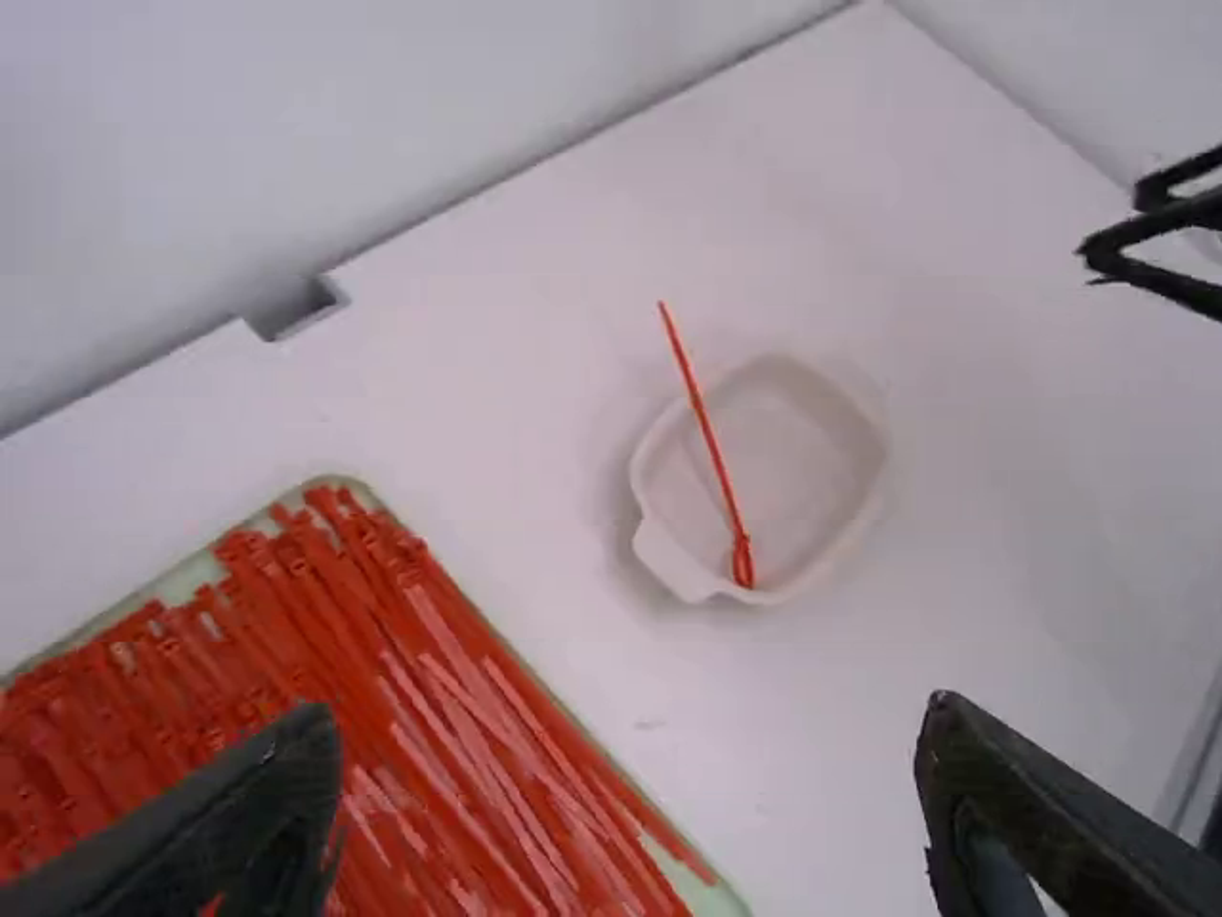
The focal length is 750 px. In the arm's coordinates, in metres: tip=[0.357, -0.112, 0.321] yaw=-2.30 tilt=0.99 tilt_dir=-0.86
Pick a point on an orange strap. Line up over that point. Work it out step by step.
Orange strap: at (745, 568)
Spot straight below the gripper: (504, 855)
Gap right in the picture: about 0.149 m
Gap up in the picture: about 0.173 m
Picture right, in the arm's axes = (cos(yaw), sin(yaw)) = (cos(-2.30), sin(-2.30)) = (-0.666, -0.746)
Picture up, in the arm's axes = (-sin(yaw), cos(yaw)) = (0.746, -0.666)
Move = gap right * picture right + gap up * picture up = 0.149 * (-0.666, -0.746) + 0.173 * (0.746, -0.666) = (0.030, -0.226) m
Goal = tip + move = (0.357, -0.112) + (0.030, -0.226) = (0.387, -0.338) m
Distance to move = sqrt(0.030^2 + (-0.226)^2) = 0.228 m
Lined up before the move (within 0.02 m)? 0.228 >= 0.02, so no
